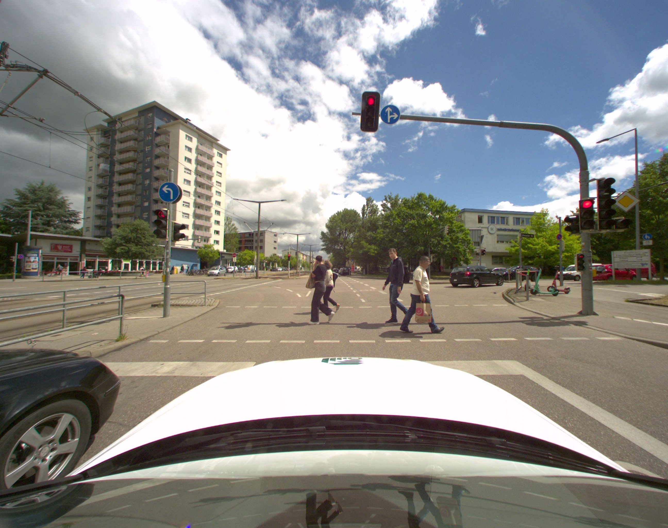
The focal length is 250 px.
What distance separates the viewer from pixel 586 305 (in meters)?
8.19

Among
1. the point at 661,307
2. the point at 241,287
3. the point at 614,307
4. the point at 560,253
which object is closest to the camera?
the point at 614,307

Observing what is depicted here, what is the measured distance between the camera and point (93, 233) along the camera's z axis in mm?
67313

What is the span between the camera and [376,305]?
9370 mm

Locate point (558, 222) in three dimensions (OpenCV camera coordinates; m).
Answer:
(32.23, -5.77, 36.65)

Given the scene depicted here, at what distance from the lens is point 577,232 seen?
7160mm

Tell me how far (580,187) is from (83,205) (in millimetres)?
99762

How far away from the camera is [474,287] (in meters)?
15.5

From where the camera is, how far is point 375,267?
4878 centimetres

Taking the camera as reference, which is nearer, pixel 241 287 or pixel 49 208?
pixel 241 287

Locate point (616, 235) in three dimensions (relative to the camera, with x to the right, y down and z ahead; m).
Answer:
(19.90, -1.91, 17.92)

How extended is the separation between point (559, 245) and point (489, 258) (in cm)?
895

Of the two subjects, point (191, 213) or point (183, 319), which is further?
point (191, 213)

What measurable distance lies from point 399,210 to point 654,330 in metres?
32.8

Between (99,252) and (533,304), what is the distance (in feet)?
195

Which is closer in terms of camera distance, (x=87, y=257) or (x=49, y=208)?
(x=87, y=257)

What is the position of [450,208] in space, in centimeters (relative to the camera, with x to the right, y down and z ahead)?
(1564, -748, 3507)

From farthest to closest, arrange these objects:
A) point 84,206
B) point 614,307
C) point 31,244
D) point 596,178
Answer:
point 84,206 → point 31,244 → point 614,307 → point 596,178

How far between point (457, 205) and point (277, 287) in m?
28.7

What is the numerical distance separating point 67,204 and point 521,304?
84.8 m

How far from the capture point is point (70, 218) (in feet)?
192

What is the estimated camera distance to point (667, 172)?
16.6 metres

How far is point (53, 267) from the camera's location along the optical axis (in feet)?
130
